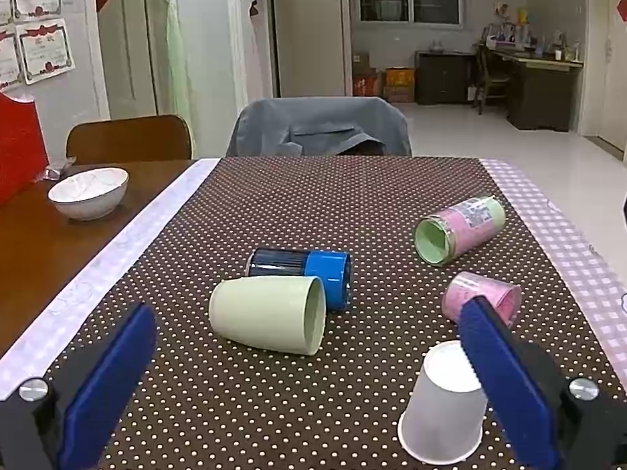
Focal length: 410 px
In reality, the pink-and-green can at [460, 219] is 6.3 centimetres wide.
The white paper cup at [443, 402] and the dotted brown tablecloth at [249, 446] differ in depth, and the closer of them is the white paper cup.
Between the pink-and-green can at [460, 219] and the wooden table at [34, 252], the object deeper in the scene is the wooden table.
